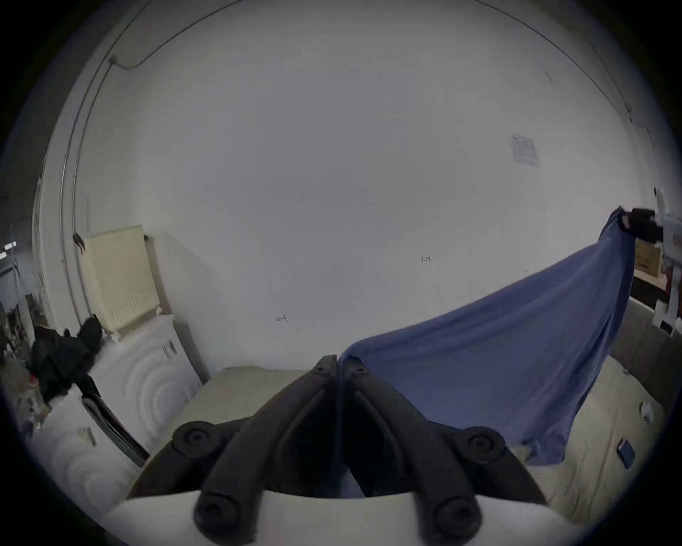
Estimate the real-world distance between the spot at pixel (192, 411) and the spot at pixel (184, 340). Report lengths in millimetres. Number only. 548
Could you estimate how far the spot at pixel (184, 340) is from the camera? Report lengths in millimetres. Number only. 962
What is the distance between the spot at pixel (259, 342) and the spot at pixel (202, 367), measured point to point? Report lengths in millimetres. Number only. 562
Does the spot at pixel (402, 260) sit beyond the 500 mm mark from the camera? yes
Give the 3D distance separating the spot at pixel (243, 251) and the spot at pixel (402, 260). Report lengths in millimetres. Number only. 669
